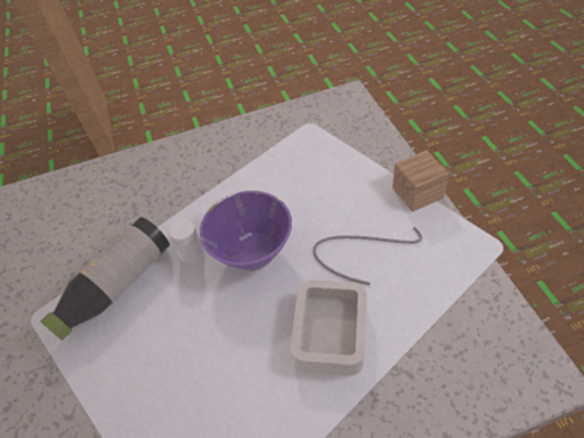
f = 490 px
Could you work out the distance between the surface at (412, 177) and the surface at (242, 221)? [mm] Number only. 202
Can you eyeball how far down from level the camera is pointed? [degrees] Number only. 52
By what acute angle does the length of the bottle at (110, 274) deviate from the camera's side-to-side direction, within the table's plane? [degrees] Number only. 54
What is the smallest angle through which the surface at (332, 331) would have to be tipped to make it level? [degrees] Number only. 0
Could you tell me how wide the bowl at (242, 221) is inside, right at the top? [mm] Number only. 94
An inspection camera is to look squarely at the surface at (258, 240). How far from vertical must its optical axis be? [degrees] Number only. 0
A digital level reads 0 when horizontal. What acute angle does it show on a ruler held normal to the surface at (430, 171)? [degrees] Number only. 90
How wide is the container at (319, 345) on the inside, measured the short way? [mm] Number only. 53
